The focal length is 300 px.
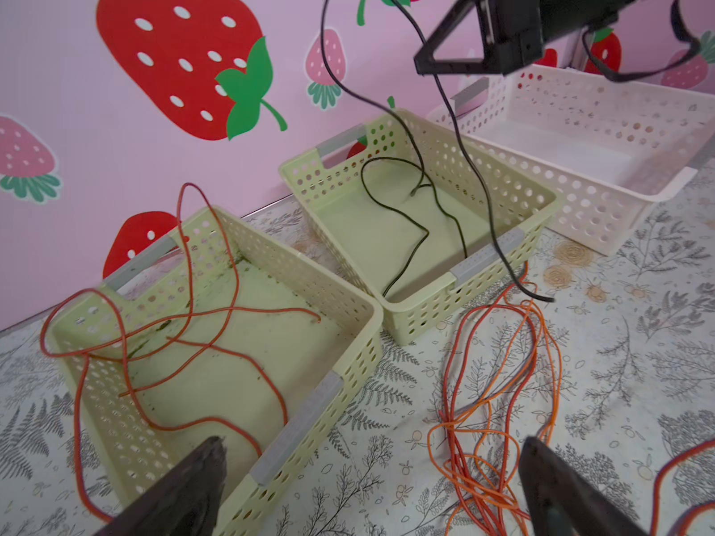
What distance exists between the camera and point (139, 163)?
445 millimetres

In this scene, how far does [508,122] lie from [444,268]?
1.105ft

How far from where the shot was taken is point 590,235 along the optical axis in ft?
1.068

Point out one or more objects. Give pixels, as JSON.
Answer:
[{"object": "red-brown cable", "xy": [216, 343]}]

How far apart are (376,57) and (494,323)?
1.413 ft

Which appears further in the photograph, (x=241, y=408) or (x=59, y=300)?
(x=59, y=300)

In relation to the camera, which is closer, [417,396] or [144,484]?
[144,484]

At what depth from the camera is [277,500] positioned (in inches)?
9.73

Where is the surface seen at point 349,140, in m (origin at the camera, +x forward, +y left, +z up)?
(0.451, 0.011, 0.175)

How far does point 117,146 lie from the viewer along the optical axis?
424 millimetres

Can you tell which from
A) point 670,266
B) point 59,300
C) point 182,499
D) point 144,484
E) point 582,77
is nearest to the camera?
point 182,499

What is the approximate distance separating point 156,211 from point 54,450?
309 mm

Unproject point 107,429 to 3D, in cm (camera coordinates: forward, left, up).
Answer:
(24.4, 19.7, -12.0)

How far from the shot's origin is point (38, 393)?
37.8cm

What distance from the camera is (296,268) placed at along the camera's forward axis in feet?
1.076

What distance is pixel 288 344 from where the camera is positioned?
34.1cm

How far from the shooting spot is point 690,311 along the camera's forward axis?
271mm

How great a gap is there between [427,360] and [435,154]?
27.7 centimetres
